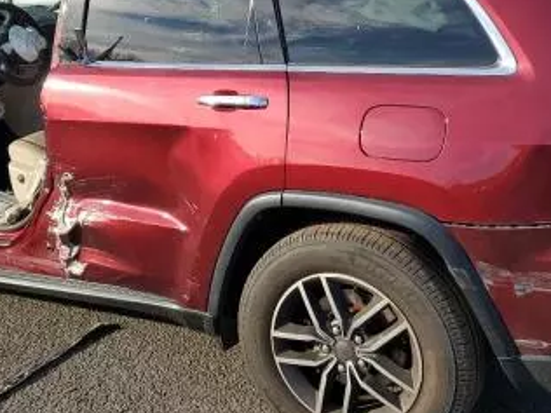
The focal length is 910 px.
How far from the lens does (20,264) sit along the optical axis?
3.77 m

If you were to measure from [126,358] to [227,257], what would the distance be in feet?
3.05

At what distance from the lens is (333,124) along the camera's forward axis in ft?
9.61

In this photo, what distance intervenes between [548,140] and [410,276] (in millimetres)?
601

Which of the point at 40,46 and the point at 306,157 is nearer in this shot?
the point at 306,157

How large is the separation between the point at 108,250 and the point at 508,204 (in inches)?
61.0

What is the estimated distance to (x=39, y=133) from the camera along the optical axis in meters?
4.38

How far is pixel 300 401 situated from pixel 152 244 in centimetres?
79

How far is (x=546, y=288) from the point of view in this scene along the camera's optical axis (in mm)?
2805

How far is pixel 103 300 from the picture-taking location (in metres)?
3.58

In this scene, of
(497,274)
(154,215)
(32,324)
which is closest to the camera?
(497,274)

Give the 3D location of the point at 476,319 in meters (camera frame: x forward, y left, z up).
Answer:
(2.94, -0.64, -0.36)

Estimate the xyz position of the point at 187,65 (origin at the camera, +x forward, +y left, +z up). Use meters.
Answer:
(3.26, 0.32, 0.51)

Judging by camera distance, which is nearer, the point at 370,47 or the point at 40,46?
the point at 370,47

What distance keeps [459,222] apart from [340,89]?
1.86 feet

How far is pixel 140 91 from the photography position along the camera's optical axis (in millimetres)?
3285

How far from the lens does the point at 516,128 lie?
2.73 m

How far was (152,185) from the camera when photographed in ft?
10.9

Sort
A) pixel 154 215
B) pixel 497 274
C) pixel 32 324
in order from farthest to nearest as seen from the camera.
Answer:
1. pixel 32 324
2. pixel 154 215
3. pixel 497 274

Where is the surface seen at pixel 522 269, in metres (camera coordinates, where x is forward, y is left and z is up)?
(2.81, -0.75, -0.19)

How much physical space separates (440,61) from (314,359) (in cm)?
111

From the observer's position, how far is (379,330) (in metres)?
3.12

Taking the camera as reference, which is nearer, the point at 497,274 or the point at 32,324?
the point at 497,274
